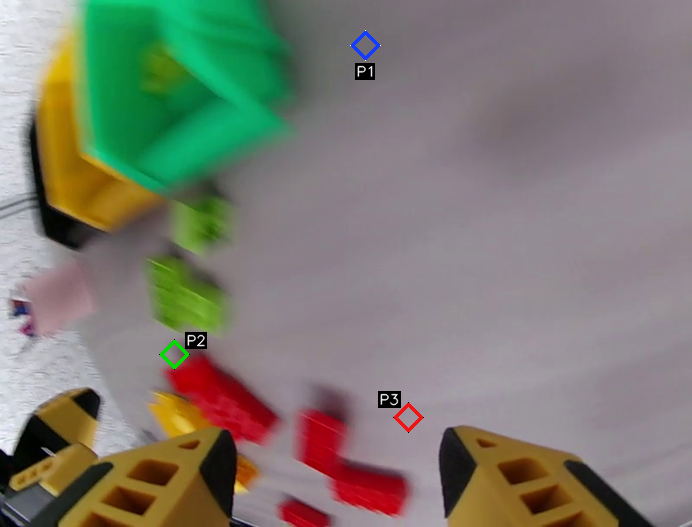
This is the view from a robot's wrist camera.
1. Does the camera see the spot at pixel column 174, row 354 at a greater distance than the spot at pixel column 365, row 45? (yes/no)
Yes
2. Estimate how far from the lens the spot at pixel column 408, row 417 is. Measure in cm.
23.0 cm
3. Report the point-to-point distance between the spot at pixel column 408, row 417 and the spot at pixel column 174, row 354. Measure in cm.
26.1 cm
